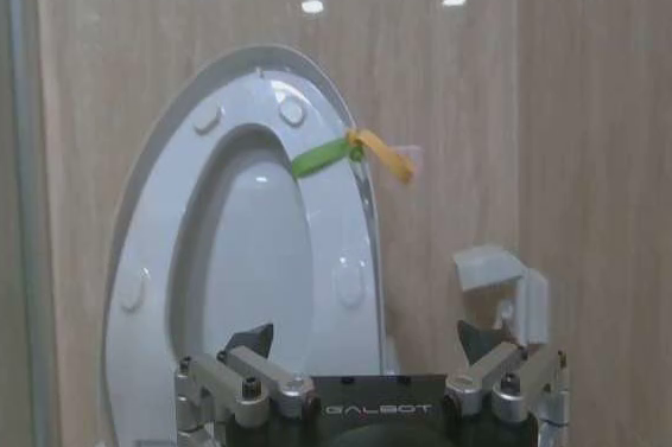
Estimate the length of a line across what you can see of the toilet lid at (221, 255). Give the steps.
True size ≈ 36.9 cm
Endpoints: (109, 264), (377, 243)
Size in the image = sqrt((377 - 109)^2 + (264 - 243)^2) = 269 px
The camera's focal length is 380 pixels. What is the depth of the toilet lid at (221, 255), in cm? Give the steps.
Distance = focal length * true size / size in the image = 380 * 36.9 / 269 = 52.1 cm
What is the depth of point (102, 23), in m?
0.86
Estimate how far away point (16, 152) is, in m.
0.85
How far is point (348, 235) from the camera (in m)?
0.50
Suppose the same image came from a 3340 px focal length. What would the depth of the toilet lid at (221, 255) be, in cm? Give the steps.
Distance = focal length * true size / size in the image = 3340 * 36.9 / 269 = 458.2 cm
